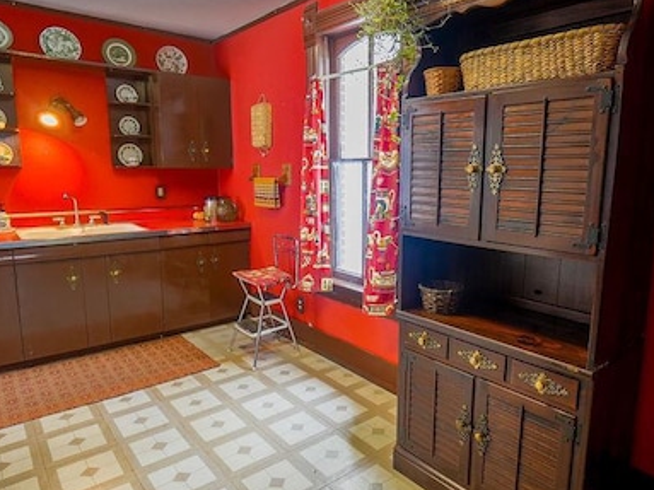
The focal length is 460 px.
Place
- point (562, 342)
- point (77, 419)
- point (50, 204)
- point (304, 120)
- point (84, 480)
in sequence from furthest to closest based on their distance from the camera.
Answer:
point (50, 204) > point (304, 120) > point (77, 419) > point (84, 480) > point (562, 342)

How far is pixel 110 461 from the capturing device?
93.0 inches

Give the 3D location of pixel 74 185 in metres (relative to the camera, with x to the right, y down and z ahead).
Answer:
(-2.10, -0.50, 4.02)

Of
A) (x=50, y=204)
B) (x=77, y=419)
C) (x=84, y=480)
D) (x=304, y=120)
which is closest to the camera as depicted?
(x=84, y=480)

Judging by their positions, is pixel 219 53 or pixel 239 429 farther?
pixel 219 53

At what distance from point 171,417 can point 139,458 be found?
1.24ft

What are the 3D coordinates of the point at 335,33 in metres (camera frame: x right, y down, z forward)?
(0.07, -1.43, 3.10)

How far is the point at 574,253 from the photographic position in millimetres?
1469

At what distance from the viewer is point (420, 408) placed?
2067mm

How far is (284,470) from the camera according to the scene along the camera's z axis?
224cm

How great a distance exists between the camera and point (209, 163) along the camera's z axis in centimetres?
438

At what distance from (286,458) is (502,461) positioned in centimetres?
109

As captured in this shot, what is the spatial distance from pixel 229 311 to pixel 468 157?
3.05 metres

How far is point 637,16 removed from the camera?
1334mm

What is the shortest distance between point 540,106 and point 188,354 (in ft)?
10.0

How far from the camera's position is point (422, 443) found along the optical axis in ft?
6.82

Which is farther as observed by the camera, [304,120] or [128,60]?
[128,60]

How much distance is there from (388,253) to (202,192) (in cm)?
272

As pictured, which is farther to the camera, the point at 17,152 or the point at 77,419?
the point at 17,152

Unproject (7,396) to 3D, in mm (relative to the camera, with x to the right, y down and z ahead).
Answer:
(-1989, 955, 3041)

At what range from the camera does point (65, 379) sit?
3.26 metres

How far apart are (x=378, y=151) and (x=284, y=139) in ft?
4.43

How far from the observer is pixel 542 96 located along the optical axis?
4.96 ft
